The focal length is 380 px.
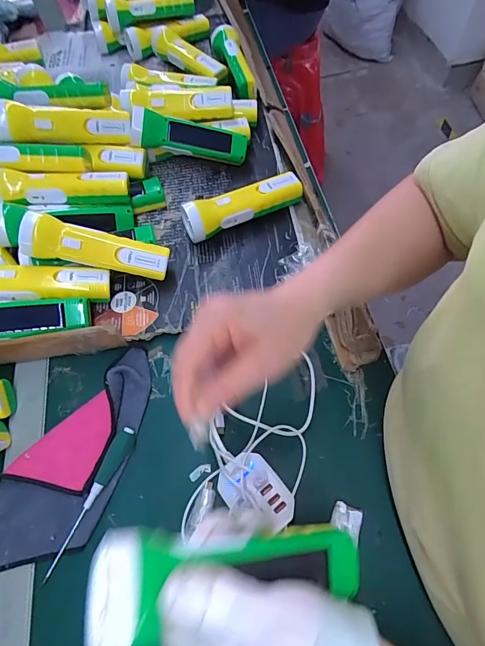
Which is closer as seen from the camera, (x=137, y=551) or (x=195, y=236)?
(x=137, y=551)

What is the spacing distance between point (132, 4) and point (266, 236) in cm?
55.6

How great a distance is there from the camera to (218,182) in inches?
22.94

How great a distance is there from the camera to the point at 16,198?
19.00 inches

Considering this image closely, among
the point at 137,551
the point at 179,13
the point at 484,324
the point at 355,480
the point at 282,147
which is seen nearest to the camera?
the point at 137,551

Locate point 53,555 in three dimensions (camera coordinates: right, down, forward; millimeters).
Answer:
(-179, 221, 363)

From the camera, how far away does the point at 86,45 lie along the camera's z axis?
800 millimetres

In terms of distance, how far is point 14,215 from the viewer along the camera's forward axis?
18.44 inches

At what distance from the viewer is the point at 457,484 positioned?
25.0 cm

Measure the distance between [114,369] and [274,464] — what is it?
7.94 inches

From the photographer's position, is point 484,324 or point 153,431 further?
point 153,431

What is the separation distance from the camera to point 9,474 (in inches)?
15.44

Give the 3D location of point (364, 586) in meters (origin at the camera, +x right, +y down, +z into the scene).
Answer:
(0.107, 0.231, 0.335)

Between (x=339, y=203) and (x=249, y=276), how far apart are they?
1.426 m

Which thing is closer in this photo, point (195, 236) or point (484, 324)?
point (484, 324)

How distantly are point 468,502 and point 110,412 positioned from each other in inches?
13.14

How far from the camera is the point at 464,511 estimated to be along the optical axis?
244 mm

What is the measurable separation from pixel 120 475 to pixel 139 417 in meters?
0.060

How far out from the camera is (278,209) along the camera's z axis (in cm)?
53.2

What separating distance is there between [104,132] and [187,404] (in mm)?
441

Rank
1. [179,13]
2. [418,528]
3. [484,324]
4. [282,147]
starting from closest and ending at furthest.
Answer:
[484,324] → [418,528] → [282,147] → [179,13]

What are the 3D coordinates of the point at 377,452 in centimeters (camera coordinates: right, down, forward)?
(13.8, 13.2, 39.1)

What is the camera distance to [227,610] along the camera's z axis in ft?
0.641
